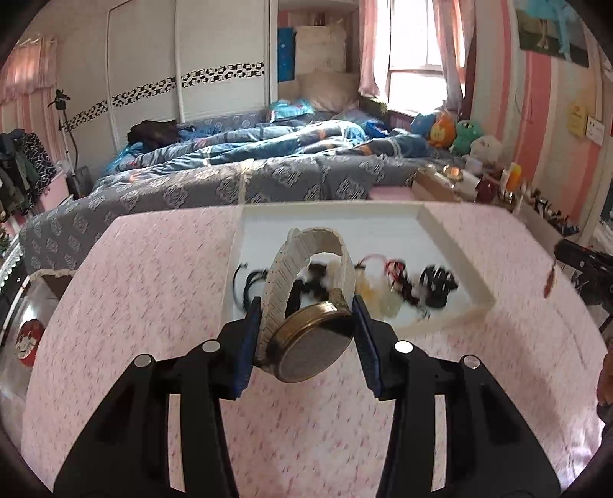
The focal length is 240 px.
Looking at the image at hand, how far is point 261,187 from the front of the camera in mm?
685

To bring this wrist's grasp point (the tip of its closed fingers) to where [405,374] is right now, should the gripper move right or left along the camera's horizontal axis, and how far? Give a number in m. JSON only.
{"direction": "right", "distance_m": 0.032}

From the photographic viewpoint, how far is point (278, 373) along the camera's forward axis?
85 millimetres

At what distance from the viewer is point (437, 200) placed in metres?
0.62

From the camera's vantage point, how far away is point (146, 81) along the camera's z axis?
67.38 inches

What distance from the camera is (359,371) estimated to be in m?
0.21

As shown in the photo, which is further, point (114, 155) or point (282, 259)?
point (114, 155)

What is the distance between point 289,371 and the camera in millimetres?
88

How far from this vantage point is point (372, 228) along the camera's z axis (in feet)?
1.30

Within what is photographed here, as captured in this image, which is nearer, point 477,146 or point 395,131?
point 477,146

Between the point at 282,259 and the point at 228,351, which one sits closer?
the point at 228,351

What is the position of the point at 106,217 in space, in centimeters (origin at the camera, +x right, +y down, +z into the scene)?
(-69.3, -9.4, 60.3)

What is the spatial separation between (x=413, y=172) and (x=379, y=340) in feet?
2.63

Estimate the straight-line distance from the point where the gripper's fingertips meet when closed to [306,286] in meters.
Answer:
0.13

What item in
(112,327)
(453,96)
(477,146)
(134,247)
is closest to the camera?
(112,327)

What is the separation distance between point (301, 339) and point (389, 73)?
2604mm

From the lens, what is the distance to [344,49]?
195.0 centimetres

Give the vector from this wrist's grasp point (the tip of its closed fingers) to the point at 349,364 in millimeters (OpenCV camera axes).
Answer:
(44, 86, 82)

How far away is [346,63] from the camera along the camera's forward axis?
2.07m

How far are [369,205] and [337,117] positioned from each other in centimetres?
195.6

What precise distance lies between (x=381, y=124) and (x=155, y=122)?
2101mm

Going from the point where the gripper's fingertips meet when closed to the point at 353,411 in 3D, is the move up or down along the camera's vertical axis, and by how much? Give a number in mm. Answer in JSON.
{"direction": "down", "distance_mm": 117}

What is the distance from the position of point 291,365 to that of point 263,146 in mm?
1275

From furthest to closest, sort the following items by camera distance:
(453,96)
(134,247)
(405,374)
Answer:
(453,96)
(134,247)
(405,374)

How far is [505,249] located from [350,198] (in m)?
0.47

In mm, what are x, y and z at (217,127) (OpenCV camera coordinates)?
(-848, -1122, 1973)

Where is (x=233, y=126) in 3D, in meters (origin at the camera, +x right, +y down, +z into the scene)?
(-0.700, -1.137, 2.005)
